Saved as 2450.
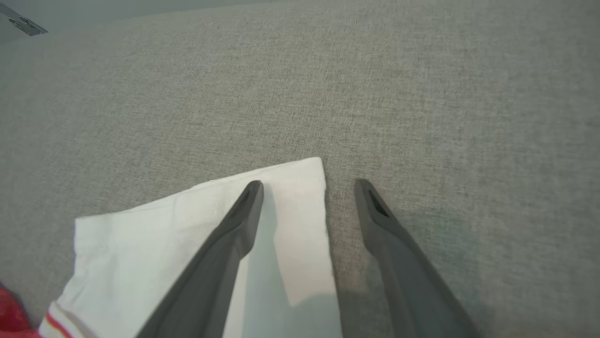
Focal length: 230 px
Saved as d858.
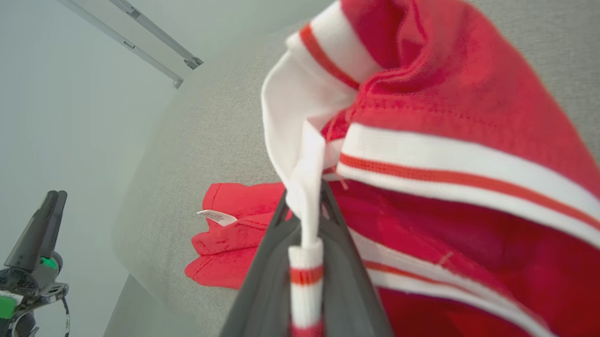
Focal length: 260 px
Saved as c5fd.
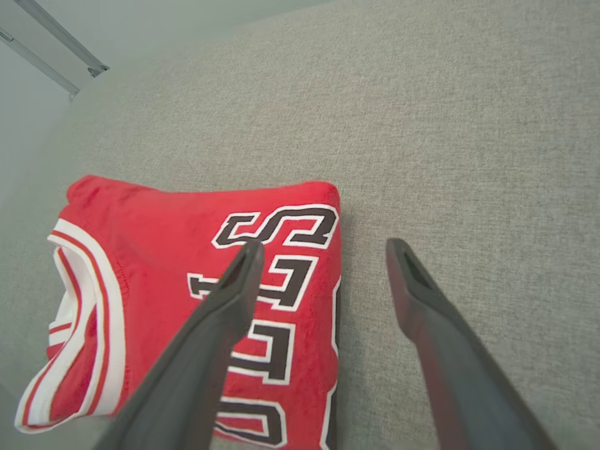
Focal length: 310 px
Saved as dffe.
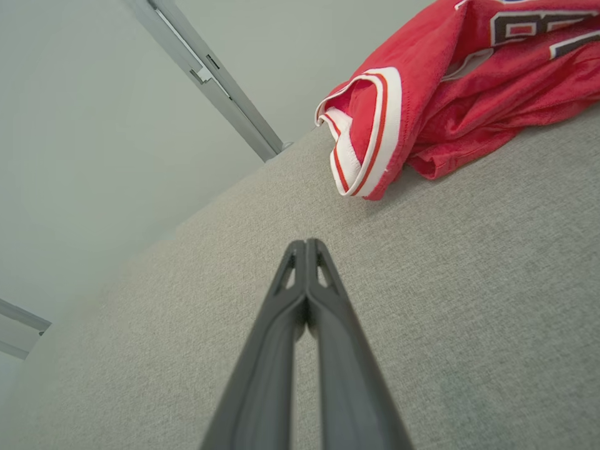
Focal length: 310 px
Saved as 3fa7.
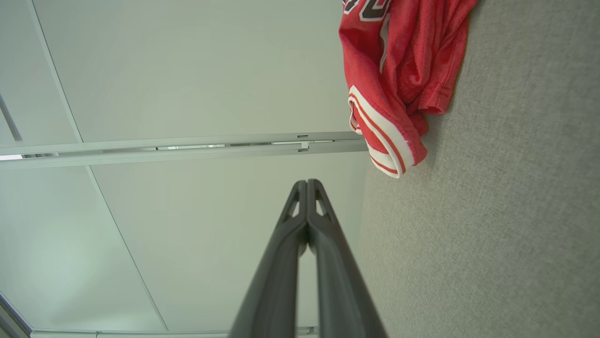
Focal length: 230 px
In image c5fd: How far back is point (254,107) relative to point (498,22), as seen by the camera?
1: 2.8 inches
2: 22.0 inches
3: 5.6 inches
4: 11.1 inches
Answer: 1
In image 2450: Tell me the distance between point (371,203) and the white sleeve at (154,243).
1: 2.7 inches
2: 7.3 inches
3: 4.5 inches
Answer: 3
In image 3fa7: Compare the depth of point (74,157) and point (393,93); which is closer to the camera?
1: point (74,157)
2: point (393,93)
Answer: 2
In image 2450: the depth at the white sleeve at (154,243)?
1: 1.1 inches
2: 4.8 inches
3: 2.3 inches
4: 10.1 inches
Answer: 2
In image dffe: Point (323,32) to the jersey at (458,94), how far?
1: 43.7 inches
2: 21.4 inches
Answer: 2
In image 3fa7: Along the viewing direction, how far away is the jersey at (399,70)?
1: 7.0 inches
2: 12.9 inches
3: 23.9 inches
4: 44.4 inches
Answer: 1
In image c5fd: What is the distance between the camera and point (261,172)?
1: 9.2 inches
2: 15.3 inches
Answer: 1
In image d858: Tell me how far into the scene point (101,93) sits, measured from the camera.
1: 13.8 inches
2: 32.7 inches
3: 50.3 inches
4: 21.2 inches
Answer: 2
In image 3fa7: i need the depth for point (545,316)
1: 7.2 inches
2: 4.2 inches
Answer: 2
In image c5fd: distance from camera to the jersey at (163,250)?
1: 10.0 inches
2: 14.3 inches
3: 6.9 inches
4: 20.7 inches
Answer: 3
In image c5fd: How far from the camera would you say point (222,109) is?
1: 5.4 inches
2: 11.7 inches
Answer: 2
